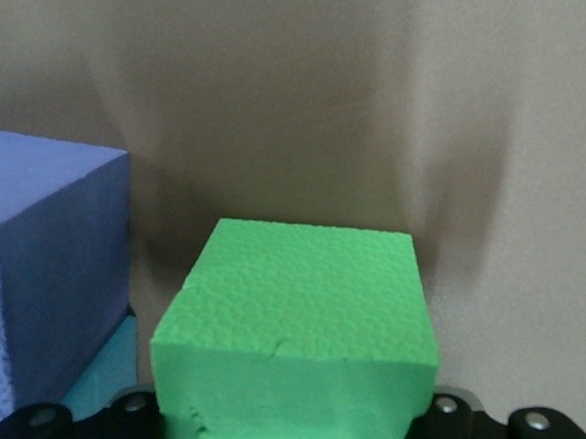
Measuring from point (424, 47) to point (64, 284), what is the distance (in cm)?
11.5

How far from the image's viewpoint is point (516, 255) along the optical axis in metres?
0.150

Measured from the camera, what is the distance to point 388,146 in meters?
0.142

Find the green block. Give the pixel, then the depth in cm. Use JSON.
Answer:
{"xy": [299, 351], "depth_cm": 10.0}

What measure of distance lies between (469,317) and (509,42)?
89mm

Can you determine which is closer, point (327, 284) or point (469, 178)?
point (327, 284)

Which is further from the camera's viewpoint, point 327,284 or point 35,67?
point 35,67

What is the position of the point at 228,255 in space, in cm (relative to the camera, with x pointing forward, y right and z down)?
(13.1, -1.7, 0.9)

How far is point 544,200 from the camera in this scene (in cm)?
14.2

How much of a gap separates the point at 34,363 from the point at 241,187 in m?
0.071

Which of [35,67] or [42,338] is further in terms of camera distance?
[35,67]

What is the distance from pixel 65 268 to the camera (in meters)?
0.129

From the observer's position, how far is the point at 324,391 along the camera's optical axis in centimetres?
10.2

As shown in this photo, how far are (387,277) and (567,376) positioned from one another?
0.301 ft

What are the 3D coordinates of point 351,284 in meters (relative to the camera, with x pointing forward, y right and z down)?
(0.121, 0.015, 0.016)

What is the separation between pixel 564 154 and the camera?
136 mm

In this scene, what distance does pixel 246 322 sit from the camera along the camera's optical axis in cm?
10.7

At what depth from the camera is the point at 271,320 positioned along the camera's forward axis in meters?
0.108
